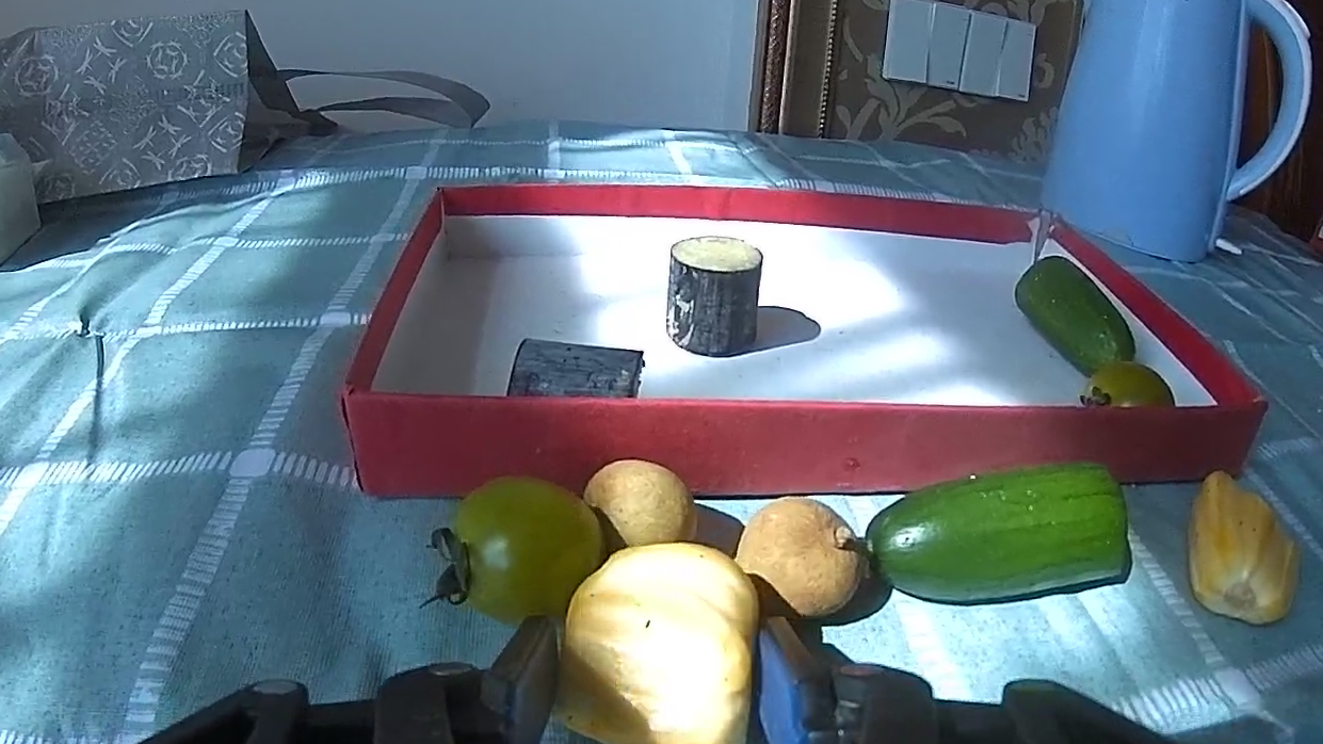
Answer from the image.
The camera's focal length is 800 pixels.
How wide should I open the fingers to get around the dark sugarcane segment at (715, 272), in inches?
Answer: Probably around 1.2 inches.
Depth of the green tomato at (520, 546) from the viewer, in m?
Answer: I'd estimate 0.165 meters.
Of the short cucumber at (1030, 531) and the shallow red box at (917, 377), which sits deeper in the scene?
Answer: It's the shallow red box.
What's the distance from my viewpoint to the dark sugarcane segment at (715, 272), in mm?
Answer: It's about 266 millimeters away.
